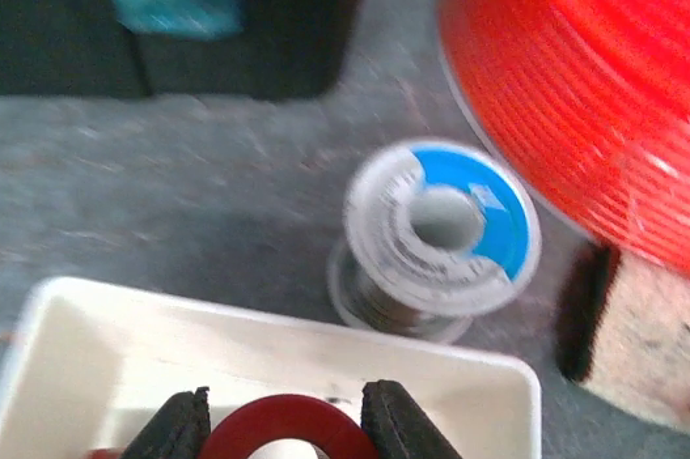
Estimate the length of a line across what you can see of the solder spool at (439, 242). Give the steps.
True size: about 6.4 cm
Endpoints: (344, 219), (536, 267)
Size in the image = sqrt((536 - 344)^2 + (267 - 219)^2) = 198 px
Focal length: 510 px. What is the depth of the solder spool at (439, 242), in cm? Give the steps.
Distance from the camera = focal length * true size / size in the image = 510 * 6.4 / 198 = 16.5 cm
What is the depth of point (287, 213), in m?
0.238
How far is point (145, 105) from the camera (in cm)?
26.2
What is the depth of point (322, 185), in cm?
24.4
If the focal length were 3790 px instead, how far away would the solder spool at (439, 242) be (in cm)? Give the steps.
Distance from the camera = focal length * true size / size in the image = 3790 * 6.4 / 198 = 122.5 cm
